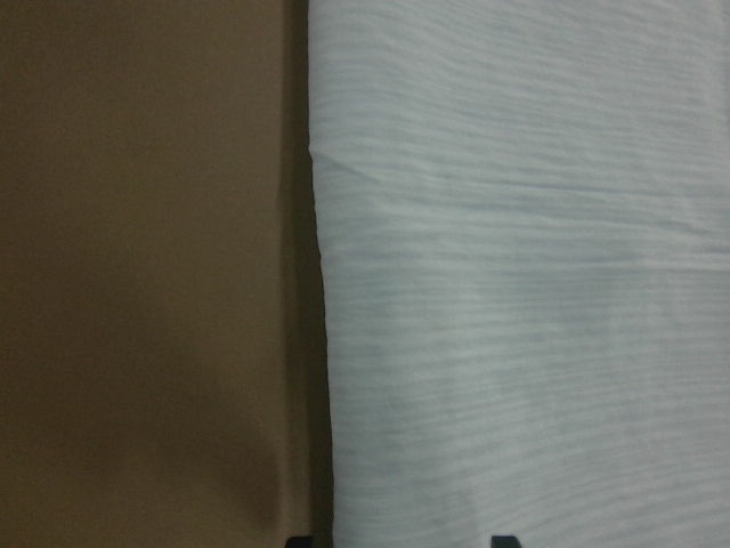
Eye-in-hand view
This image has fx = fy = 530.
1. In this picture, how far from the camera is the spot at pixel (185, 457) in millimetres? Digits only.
154
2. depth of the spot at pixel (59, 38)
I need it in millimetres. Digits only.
155
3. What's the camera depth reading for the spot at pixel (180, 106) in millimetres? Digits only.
163
